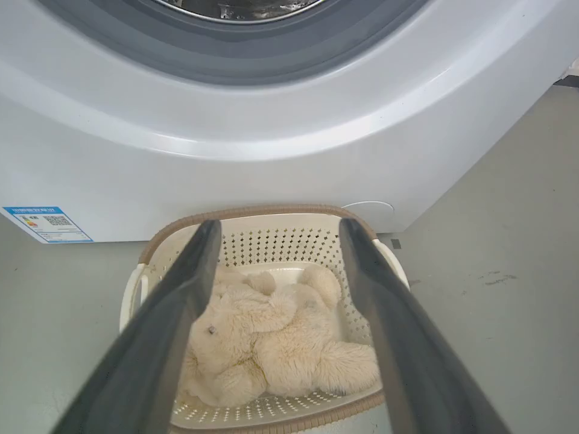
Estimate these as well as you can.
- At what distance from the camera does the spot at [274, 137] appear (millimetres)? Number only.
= 317
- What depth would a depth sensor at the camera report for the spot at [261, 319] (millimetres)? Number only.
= 341
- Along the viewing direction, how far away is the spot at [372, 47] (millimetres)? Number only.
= 245
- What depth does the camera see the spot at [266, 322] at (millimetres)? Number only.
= 342
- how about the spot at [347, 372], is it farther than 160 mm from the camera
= yes
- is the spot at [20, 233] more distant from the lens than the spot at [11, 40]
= yes
